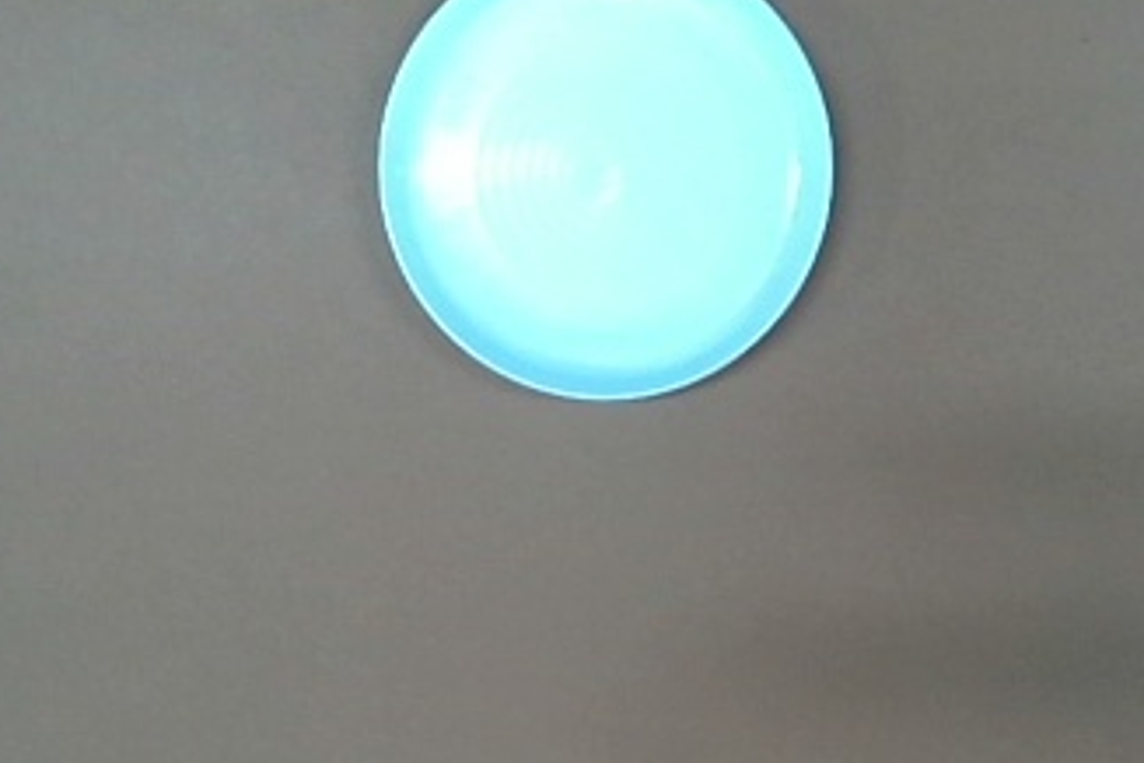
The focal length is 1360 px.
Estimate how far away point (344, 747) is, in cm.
61.6
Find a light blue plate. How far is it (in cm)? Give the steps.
Location: (603, 120)
Edge pixels: (383, 168), (830, 168)
Apparent size = 830 - 383 = 447 px
Actual size: about 18.5 cm
Depth = focal length * actual size / apparent size = 1360 * 18.5 / 447 = 56.3 cm
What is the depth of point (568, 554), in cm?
59.9
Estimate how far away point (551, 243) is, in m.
0.573
